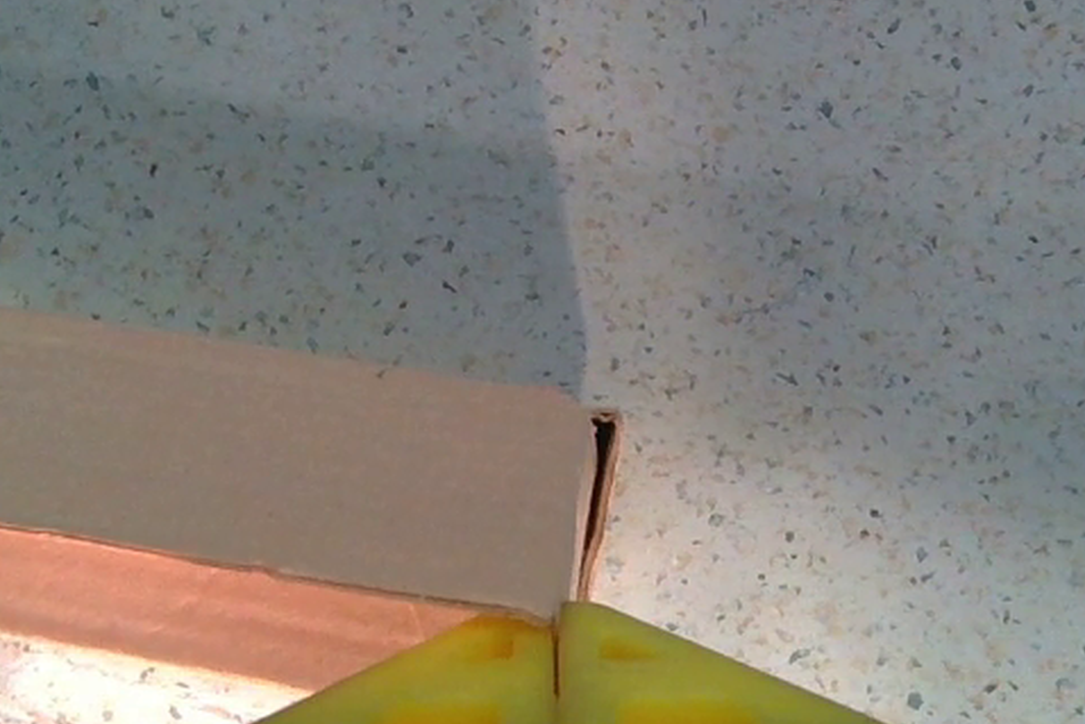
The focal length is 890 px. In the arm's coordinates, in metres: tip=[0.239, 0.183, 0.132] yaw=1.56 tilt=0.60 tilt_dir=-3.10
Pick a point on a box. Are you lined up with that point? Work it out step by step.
Box: pixel (278, 516)
Where the gripper would land if lowered vertically: (573, 538)
Error right in the picture: about -0.031 m
Error up in the picture: about 0.014 m
Picture right, in the arm's axes = (cos(yaw), sin(yaw)) = (cos(1.56), sin(1.56)) = (0.011, 1.000)
Picture up, in the arm's axes = (-sin(yaw), cos(yaw)) = (-1.000, 0.011)
Move = error right * picture right + error up * picture up = -0.031 * (0.011, 1.000) + 0.014 * (-1.000, 0.011) = (-0.014, -0.031) m
New position = tip + move = (0.239, 0.183) + (-0.014, -0.031) = (0.225, 0.152) m
Distance to move = sqrt((-0.014)^2 + (-0.031)^2) = 0.034 m
Lined up (within 0.02 m)? 0.034 >= 0.02, so no
